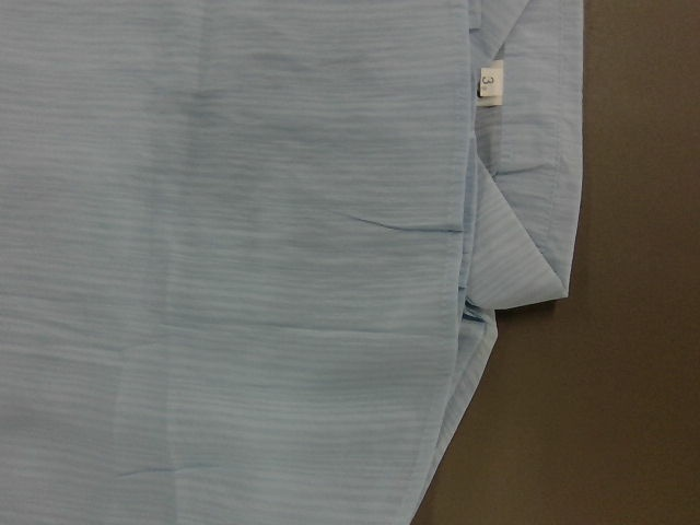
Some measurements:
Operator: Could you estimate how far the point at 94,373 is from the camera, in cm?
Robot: It's about 27.4 centimeters away.
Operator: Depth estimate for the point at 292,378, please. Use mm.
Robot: I'd say 266 millimeters.
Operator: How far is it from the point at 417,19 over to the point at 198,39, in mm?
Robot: About 124 millimeters, straight-line.
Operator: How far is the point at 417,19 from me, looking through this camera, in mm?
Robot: It's 276 millimeters away.
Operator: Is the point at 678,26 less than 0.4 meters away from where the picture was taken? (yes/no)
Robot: Yes.
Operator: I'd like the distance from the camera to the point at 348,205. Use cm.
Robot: Roughly 27.1 centimeters from the viewpoint.
